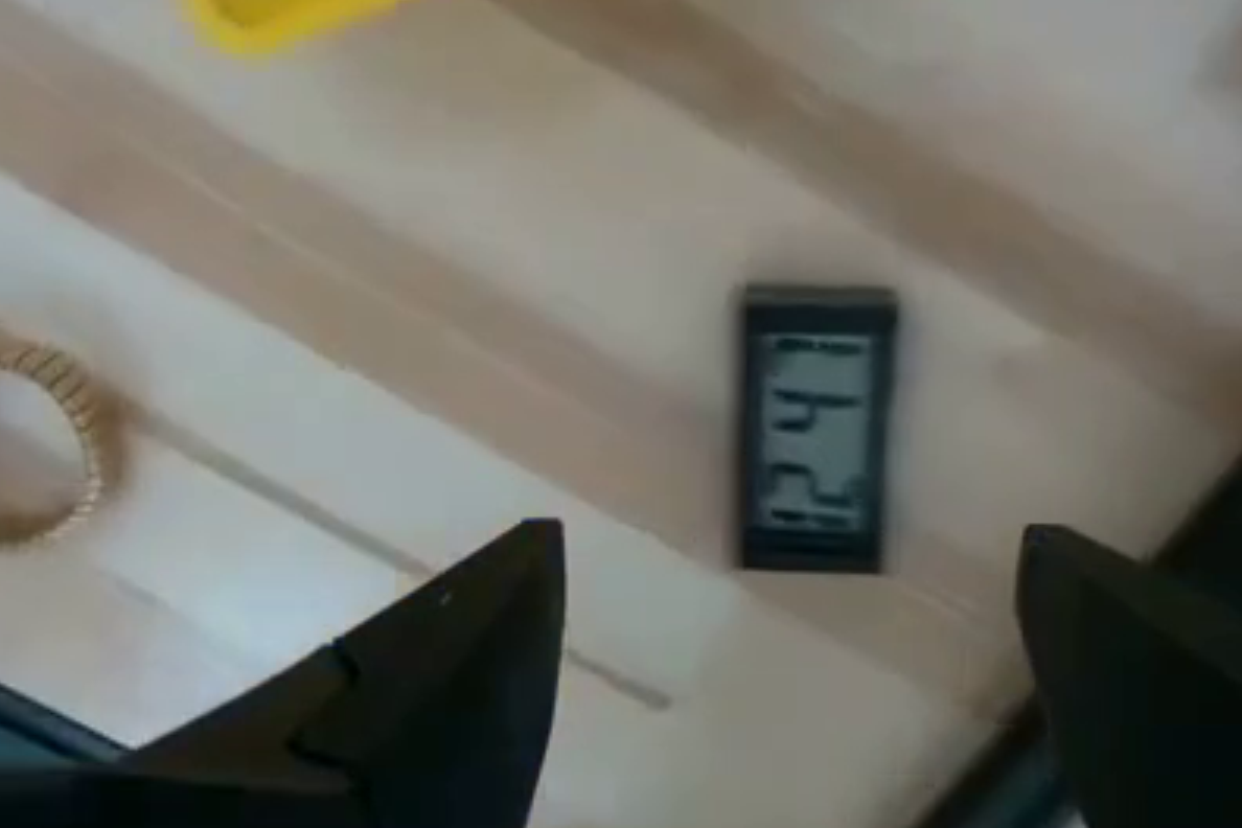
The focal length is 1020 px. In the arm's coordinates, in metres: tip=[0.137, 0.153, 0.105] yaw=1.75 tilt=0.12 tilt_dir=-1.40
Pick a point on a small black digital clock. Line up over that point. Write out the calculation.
Small black digital clock: pixel (817, 337)
Going straight down, the gripper lands at: (812, 286)
Error right in the picture ~ 0.001 m
Error up in the picture ~ -0.009 m
Picture right, in the arm's axes = (cos(yaw), sin(yaw)) = (cos(1.75), sin(1.75)) = (-0.178, 0.984)
Picture up, in the arm's axes = (-sin(yaw), cos(yaw)) = (-0.984, -0.178)
Move = error right * picture right + error up * picture up = 0.001 * (-0.178, 0.984) + (-0.009) * (-0.984, -0.178) = (0.009, 0.003) m
New position = tip + move = (0.137, 0.153) + (0.009, 0.003) = (0.146, 0.156) m
Length of the move = sqrt(0.009**2 + 0.003**2) = 0.009 m
Lined up before the move (within 0.02 m)? 0.009 < 0.02, so yes
